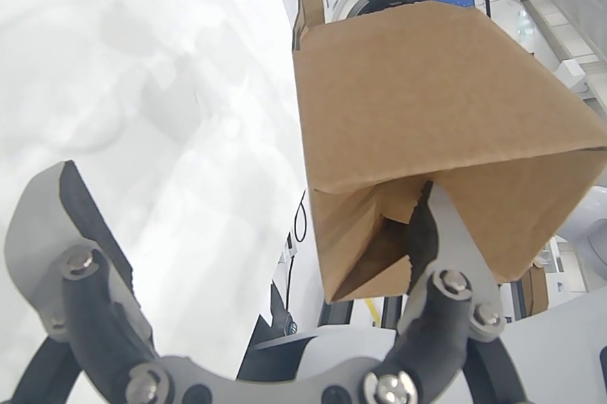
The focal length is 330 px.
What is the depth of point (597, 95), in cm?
417.4
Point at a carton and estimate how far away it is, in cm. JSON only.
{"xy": [413, 94], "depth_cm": 10.4}
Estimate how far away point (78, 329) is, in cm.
6.4
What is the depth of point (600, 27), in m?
4.19
